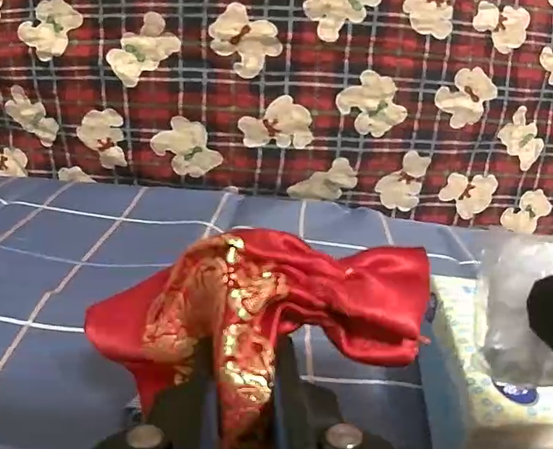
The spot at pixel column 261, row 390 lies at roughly 0.096 m from the camera.
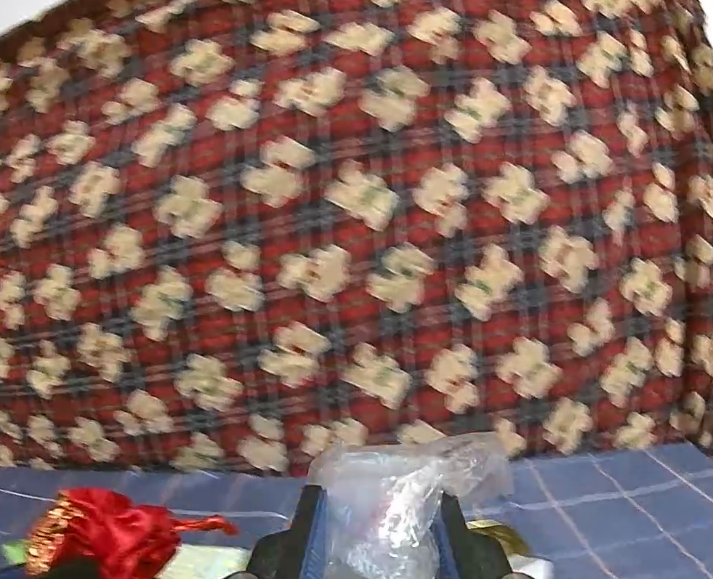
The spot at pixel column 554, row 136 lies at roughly 0.500 m from the camera.
